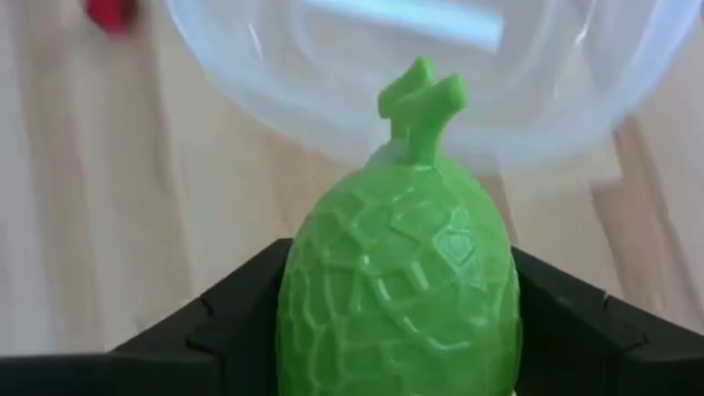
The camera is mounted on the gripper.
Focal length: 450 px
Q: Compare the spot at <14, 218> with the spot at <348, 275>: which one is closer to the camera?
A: The spot at <348, 275>
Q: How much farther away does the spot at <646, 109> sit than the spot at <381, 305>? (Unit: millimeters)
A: 92 mm
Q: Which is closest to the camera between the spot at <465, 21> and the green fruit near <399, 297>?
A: The green fruit near <399, 297>
